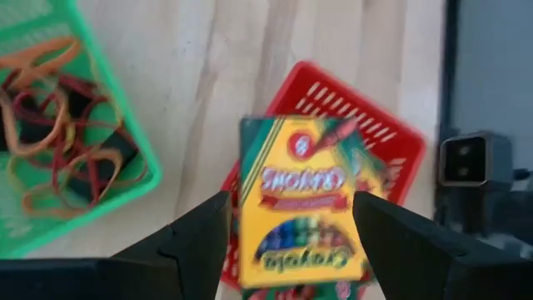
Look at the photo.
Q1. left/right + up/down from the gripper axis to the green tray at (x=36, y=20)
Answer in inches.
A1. left: 6.7, then up: 3.1

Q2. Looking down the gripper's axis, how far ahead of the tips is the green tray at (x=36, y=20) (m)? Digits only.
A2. 0.106

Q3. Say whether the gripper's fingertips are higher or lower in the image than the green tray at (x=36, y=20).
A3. lower

